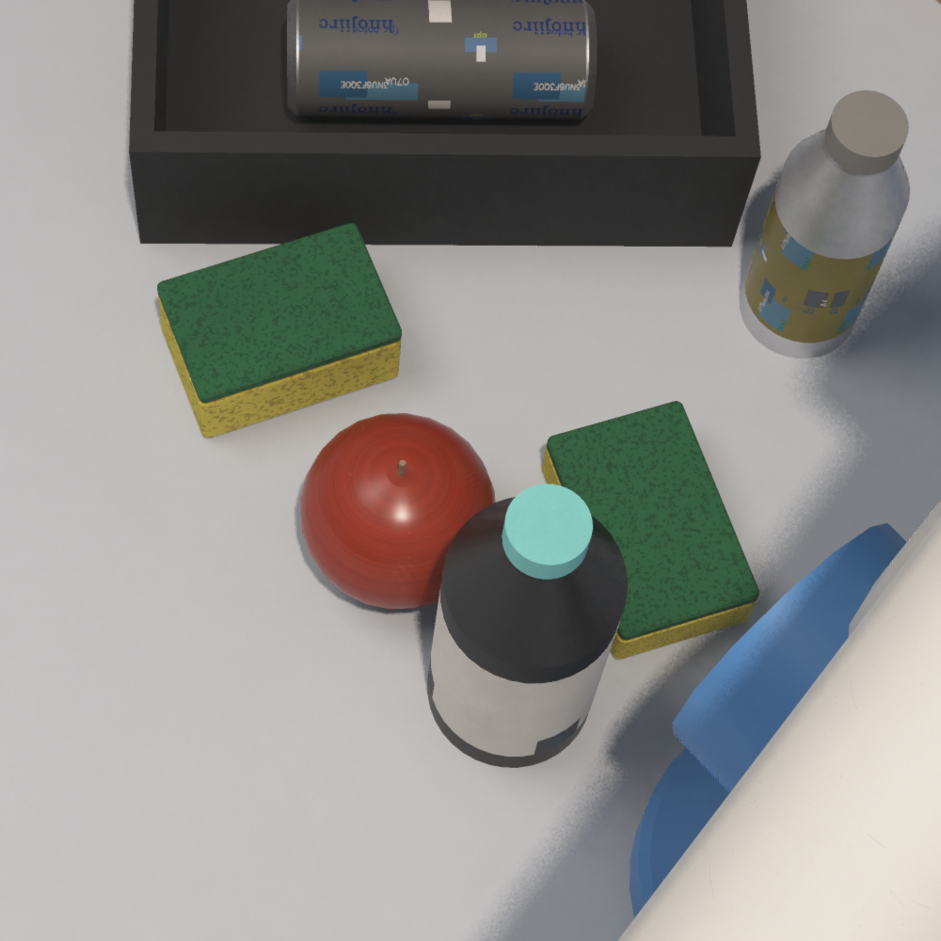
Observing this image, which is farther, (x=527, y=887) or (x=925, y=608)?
(x=527, y=887)

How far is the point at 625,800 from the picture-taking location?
3.138 feet

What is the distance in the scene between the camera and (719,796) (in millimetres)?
923

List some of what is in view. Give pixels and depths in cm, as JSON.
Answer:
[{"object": "bottle", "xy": [828, 229], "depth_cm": 94.8}]

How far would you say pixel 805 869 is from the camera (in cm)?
52.4

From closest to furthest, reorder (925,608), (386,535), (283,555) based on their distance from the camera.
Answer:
(925,608) < (386,535) < (283,555)

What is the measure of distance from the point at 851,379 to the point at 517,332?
0.479ft

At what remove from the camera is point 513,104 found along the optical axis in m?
1.049

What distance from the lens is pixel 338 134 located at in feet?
3.241

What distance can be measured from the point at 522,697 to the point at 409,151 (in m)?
0.243

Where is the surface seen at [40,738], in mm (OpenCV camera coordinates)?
(-170, 106, 952)

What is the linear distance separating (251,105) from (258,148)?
98 millimetres

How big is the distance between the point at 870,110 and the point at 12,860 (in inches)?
17.30

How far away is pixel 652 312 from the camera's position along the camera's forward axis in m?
1.048

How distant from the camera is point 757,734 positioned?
0.752 metres

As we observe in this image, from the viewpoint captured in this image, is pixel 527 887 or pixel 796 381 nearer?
pixel 527 887

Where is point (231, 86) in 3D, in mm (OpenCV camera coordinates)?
(-107, -172, 1079)

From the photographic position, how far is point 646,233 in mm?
1052
